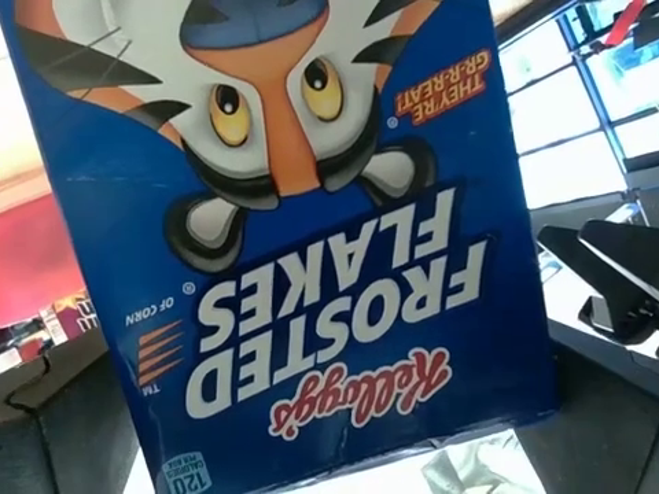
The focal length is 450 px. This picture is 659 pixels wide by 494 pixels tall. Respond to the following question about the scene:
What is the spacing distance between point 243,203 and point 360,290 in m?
0.023

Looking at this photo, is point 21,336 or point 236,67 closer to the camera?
point 236,67

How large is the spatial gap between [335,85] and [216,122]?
19 mm

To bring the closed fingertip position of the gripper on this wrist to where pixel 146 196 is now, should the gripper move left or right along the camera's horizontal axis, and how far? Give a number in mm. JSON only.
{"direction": "left", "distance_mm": 29}

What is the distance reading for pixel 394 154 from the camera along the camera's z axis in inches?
2.79

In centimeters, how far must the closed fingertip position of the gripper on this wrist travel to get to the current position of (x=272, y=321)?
4.1

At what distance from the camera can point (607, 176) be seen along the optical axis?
391.5cm

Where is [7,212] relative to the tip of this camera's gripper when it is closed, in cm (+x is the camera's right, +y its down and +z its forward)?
(-21.3, -4.1, 16.5)

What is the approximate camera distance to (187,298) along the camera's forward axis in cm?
6.9

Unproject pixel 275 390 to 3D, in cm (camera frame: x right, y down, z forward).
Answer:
(-0.9, 2.3, 7.2)

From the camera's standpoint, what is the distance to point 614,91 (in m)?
3.788

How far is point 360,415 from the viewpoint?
0.074 meters

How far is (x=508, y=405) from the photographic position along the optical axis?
0.254 feet

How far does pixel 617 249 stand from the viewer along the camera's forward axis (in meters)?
0.226

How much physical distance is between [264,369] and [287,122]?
0.039 m

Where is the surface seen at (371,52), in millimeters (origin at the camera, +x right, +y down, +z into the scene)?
(6, -30, 69)

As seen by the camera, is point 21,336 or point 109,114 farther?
point 21,336

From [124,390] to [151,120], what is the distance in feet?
0.141

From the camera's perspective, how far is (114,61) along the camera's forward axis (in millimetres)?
65

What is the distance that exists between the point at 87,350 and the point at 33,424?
18 millimetres

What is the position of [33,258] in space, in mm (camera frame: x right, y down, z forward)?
(-194, 8, 276)

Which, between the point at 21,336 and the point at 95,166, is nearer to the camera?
the point at 95,166

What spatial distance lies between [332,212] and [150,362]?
38mm

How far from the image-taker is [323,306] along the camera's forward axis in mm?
72

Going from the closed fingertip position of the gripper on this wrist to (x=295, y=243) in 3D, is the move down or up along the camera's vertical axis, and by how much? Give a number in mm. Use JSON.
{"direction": "up", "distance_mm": 18}
